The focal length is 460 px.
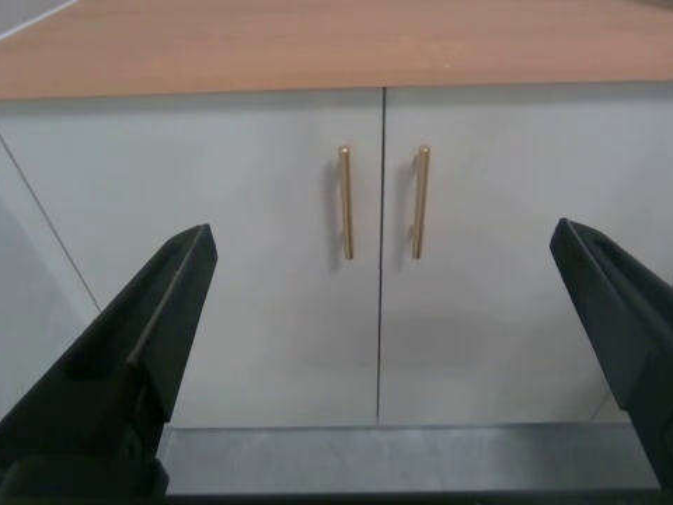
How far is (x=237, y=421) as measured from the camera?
86.4 cm

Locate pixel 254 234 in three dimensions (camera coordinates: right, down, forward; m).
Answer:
(-0.098, -0.021, 0.558)

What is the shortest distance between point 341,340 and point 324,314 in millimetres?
65

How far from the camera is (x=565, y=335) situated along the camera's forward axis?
26.53 inches

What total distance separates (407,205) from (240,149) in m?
0.192

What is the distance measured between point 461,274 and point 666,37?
338 millimetres

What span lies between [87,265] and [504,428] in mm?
851

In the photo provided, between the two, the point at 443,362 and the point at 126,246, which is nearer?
the point at 126,246

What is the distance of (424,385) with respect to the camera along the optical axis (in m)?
0.778

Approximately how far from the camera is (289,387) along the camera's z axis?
787 mm

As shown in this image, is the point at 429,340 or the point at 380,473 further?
the point at 380,473

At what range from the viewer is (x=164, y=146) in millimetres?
481

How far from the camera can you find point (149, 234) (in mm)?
564

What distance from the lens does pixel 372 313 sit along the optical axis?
651 mm

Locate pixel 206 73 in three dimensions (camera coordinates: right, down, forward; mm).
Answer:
(-118, -164, 425)

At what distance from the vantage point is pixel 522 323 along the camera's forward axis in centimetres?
65.7

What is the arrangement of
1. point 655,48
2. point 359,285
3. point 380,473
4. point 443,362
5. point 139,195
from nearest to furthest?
point 655,48
point 139,195
point 359,285
point 443,362
point 380,473

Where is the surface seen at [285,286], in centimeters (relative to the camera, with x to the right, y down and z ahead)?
(-6.8, 4.6, 61.9)

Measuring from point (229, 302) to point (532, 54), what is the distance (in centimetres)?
47.3

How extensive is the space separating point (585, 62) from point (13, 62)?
0.563 m

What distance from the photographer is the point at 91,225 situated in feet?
1.831

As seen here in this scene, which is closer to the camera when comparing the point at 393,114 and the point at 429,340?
the point at 393,114

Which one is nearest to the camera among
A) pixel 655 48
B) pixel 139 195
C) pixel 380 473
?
pixel 655 48
